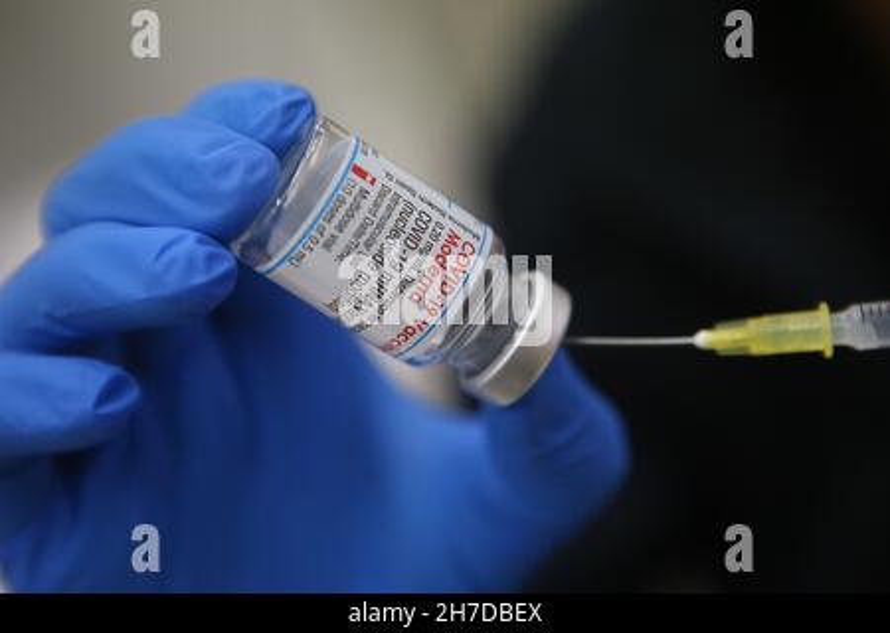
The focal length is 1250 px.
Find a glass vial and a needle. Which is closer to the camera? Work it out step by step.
Glass vial: at (402, 268), depth ≈ 17.6 cm
Needle: at (629, 341), depth ≈ 20.7 cm
Depths: 17.6 < 20.7
Answer: glass vial
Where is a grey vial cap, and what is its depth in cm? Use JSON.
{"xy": [525, 345], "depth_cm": 19.4}
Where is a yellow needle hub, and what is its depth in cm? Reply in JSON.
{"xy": [772, 335], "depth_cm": 19.4}
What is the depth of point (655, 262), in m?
0.252
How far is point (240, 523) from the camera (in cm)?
22.2
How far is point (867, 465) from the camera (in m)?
0.244
